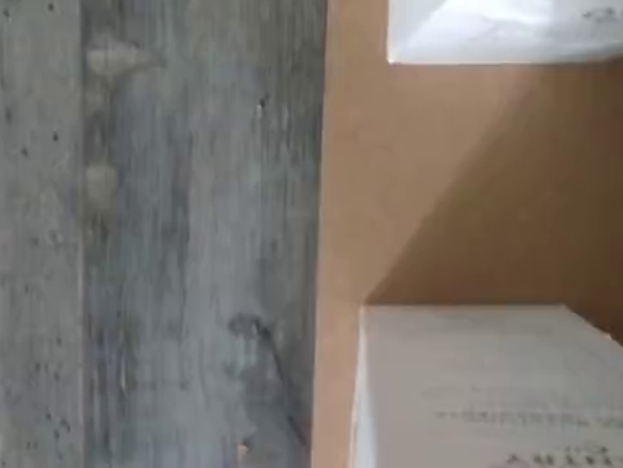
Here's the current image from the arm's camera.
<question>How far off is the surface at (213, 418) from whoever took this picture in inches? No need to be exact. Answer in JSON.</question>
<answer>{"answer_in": 15}</answer>
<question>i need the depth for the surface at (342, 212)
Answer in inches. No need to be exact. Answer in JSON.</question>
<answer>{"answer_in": 12}</answer>
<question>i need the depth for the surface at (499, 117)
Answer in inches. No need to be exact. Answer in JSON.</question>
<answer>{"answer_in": 12}</answer>
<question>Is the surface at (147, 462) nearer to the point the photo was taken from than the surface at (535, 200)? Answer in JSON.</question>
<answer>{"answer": false}</answer>
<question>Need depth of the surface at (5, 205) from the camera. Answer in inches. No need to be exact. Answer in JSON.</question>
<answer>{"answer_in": 15}</answer>
